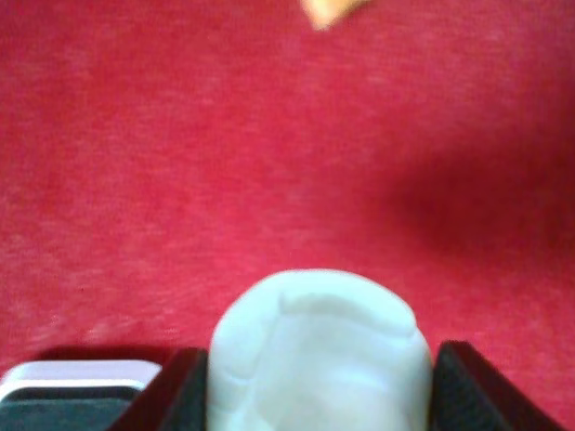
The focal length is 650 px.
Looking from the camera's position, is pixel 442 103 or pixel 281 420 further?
pixel 442 103

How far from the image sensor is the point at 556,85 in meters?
0.209

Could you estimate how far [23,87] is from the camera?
0.212 metres

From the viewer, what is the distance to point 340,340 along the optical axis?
110mm

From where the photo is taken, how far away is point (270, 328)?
11.3cm

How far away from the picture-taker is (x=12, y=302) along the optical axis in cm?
23.0

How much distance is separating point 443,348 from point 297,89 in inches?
4.64

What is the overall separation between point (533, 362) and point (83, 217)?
16.4 cm

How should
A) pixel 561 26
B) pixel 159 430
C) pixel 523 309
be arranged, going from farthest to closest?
pixel 523 309 → pixel 561 26 → pixel 159 430

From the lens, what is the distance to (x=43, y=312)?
0.757 ft

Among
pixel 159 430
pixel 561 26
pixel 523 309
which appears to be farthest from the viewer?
pixel 523 309

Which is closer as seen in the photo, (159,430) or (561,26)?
(159,430)

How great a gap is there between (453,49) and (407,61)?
0.57 inches

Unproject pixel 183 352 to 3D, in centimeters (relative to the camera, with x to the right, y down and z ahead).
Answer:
(-1.8, 2.4, 11.7)

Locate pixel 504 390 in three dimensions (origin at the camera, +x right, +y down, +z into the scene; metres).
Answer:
(0.033, 0.027, 0.099)

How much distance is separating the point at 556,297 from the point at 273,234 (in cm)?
10.0

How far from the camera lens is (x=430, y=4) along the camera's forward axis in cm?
20.4

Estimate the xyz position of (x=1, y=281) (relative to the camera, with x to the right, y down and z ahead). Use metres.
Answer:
(-0.097, 0.022, 0.228)

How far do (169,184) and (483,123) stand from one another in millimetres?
105

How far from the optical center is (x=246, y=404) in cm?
11.0

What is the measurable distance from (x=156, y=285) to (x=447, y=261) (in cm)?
10.0

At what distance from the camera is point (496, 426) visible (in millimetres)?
91
